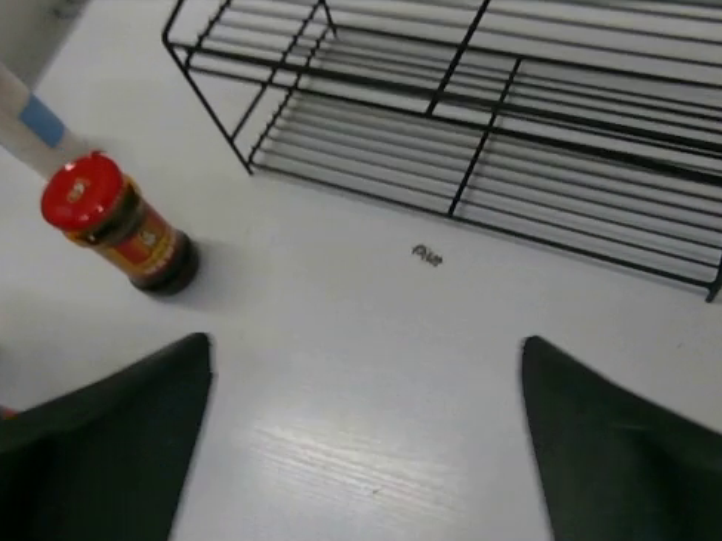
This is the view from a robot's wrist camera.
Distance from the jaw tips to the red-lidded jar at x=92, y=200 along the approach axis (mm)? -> Approximately 227 mm.
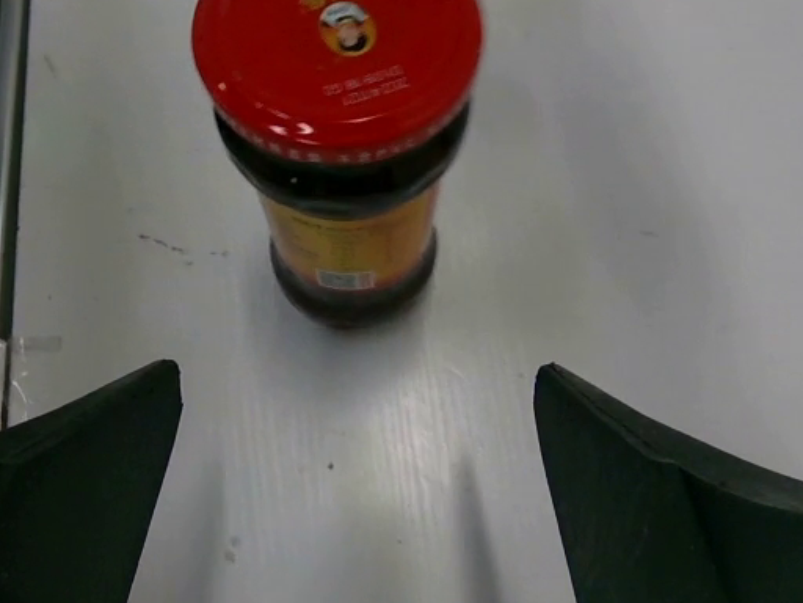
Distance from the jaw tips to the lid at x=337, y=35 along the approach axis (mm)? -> Approximately 50 mm.
